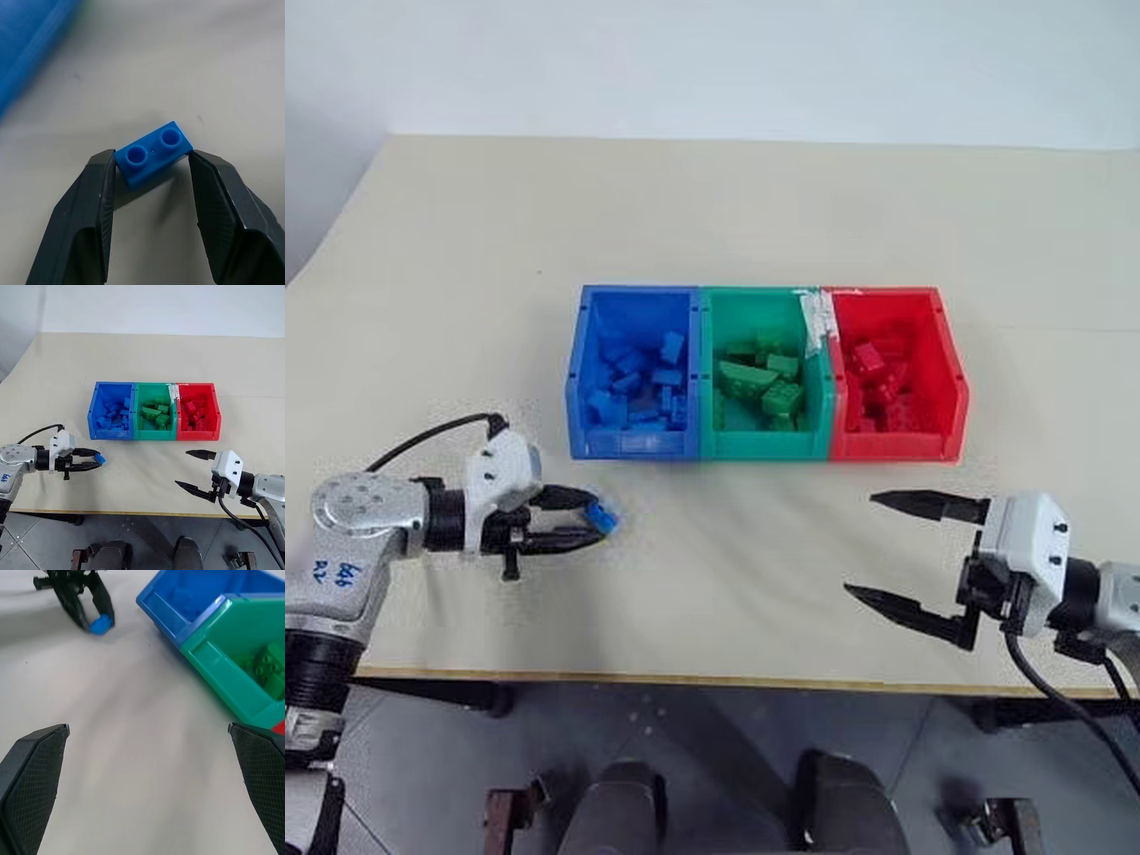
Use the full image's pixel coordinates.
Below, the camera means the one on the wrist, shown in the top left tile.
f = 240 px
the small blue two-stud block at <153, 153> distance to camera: 95 millimetres
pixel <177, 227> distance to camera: 94 millimetres
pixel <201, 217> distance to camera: 91 millimetres
